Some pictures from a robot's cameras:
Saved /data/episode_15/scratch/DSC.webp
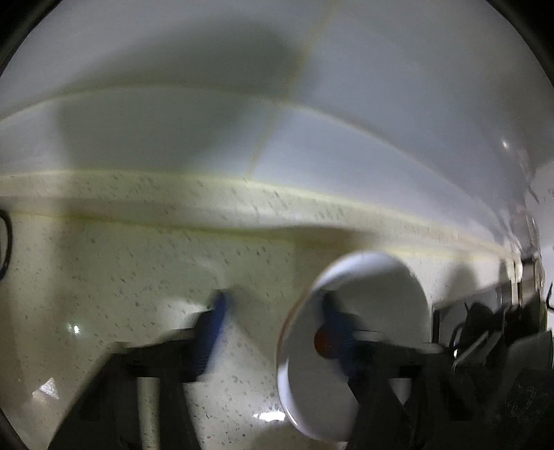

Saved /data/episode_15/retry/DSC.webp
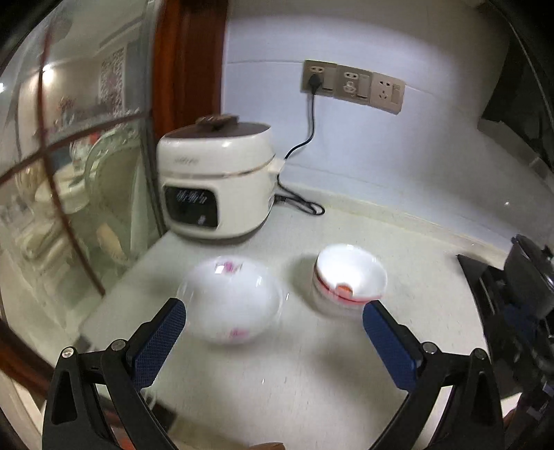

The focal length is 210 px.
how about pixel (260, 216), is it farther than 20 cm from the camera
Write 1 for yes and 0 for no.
1
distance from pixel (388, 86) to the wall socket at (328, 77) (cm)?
14.4 cm
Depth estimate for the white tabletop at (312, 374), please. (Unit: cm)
19.2 cm
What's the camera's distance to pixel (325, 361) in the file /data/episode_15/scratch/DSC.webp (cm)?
11.6 cm
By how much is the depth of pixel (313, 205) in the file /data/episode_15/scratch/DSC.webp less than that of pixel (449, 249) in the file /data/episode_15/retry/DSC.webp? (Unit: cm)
29.0 cm
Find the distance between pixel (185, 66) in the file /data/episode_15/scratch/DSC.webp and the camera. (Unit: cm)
4.2 cm
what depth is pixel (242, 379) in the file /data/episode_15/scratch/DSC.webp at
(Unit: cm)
10.3 cm
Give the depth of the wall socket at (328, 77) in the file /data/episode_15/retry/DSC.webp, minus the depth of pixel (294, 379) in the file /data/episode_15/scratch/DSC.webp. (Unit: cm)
27.6 cm
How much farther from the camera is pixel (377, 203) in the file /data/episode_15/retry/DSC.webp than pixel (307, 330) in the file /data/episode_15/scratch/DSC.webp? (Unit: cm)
38.8 cm
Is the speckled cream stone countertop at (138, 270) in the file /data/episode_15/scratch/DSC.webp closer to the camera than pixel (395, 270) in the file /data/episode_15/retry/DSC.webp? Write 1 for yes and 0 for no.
1
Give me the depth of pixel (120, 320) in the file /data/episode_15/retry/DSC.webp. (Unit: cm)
21.4 cm
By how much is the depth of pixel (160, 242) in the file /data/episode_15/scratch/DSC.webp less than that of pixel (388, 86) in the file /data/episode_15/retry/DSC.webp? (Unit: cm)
23.5 cm
